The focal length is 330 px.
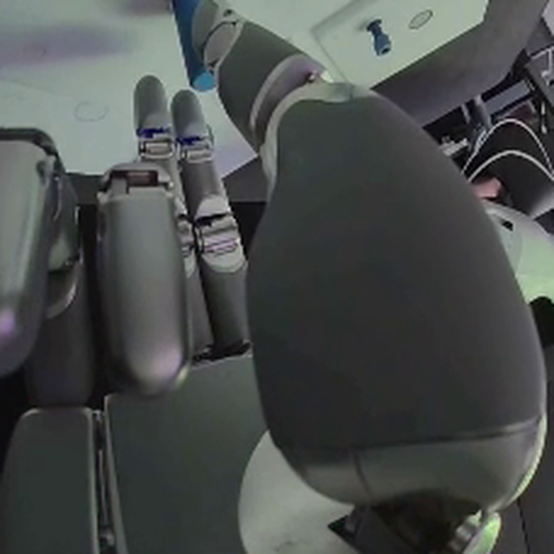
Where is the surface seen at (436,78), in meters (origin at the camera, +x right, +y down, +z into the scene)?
(0.230, -0.212, 0.396)

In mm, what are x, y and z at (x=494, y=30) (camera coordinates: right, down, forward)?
(279, -227, 306)

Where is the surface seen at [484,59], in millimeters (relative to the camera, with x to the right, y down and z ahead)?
(325, -245, 395)

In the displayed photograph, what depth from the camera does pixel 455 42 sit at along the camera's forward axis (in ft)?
0.986

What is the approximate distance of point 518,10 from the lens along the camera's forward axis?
0.276 meters

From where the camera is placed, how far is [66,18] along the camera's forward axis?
110 millimetres

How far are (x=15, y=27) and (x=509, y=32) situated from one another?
531 millimetres

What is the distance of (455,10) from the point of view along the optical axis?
226 mm

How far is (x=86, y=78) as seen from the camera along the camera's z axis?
15.4cm

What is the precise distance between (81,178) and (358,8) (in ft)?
0.856

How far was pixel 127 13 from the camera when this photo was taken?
0.408ft

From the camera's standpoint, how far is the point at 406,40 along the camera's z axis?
0.242 metres

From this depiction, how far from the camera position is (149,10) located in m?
0.129

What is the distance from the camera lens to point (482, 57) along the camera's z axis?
1.253 ft
